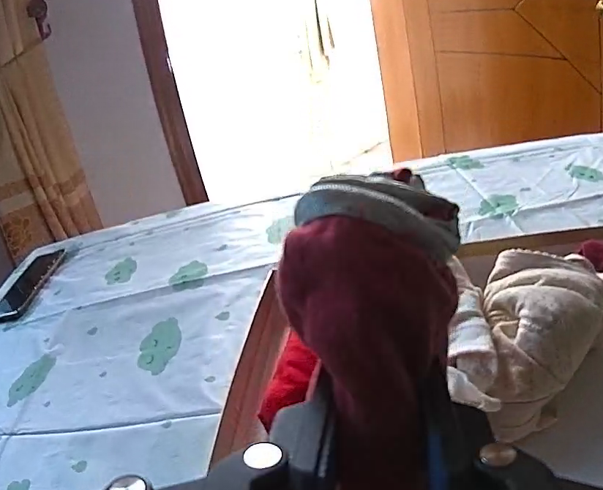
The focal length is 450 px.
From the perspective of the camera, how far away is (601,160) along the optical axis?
0.501m

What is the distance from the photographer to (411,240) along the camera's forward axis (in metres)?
0.104

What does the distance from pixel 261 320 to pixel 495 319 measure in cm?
17.5

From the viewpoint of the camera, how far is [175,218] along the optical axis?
62.9cm

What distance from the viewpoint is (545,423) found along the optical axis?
0.206 meters

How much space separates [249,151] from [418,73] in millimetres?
1644

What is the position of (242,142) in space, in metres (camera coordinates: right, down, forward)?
(-0.384, -0.644, 2.776)

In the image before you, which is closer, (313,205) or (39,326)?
(313,205)

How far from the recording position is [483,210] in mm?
455

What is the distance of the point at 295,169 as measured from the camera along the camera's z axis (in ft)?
9.763

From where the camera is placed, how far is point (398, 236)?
10.3cm

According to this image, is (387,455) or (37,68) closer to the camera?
(387,455)

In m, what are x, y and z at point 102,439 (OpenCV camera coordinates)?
(-0.151, 0.138, 0.284)

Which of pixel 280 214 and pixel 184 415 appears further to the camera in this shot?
pixel 280 214

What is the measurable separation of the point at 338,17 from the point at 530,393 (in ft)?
9.829

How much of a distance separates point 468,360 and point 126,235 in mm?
539

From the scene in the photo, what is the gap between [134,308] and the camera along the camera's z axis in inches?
17.05

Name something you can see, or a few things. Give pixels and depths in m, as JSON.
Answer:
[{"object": "maroon underwear", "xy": [364, 342], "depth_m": 0.091}, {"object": "drawer", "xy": [548, 445], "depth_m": 0.197}, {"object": "cloud-print tablecloth", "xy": [50, 379], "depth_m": 0.358}]
